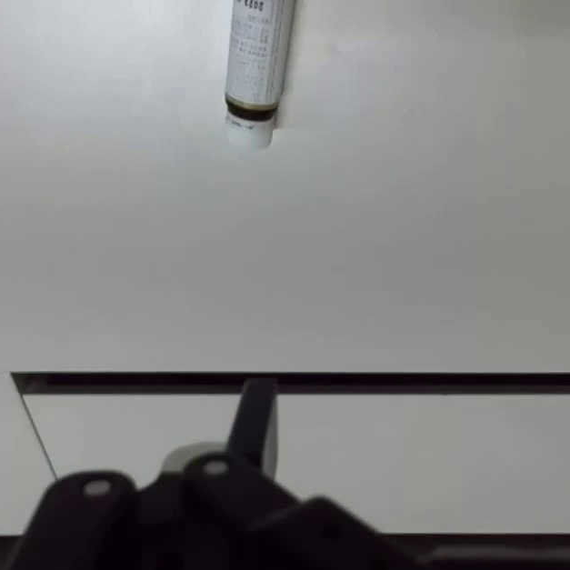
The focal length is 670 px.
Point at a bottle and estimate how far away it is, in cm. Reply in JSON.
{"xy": [244, 107], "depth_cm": 29.6}
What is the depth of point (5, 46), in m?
0.296
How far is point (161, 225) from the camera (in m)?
0.356
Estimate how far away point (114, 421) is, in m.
0.452
